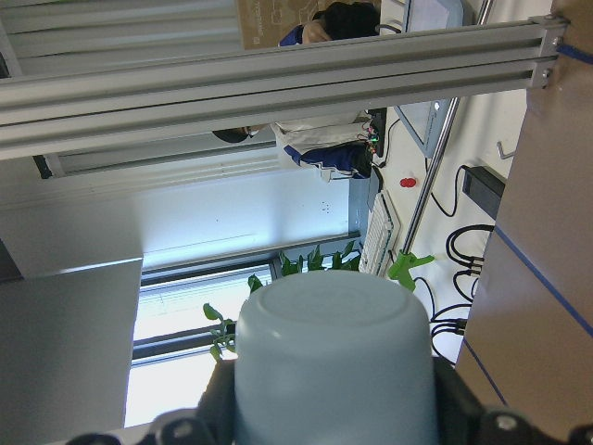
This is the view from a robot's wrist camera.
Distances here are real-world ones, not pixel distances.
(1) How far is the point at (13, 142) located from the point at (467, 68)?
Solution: 41.6 centimeters
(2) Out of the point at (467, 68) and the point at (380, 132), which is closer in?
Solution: the point at (467, 68)
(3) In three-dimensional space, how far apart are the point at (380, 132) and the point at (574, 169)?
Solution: 75.1 centimeters
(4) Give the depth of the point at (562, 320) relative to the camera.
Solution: 48.7 centimeters
